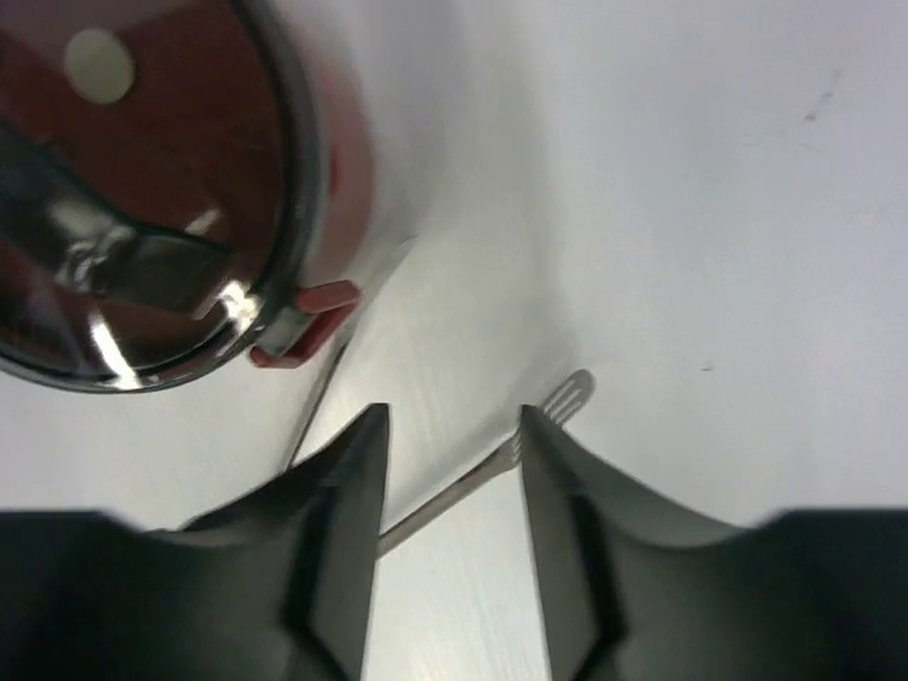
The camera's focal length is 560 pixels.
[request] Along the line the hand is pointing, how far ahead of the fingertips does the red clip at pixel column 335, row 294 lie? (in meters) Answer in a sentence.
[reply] Moving straight along its axis, the tool tip reaches the level of the red clip at pixel column 335, row 294 after 0.05 m.
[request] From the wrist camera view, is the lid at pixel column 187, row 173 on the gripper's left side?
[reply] yes
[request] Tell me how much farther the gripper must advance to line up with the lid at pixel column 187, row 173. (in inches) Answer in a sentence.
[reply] The fingertips would draw even with the lid at pixel column 187, row 173 after a forward move of 2 in.
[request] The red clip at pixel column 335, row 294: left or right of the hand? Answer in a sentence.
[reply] In the photo, the red clip at pixel column 335, row 294 is found to the left of the gripper.
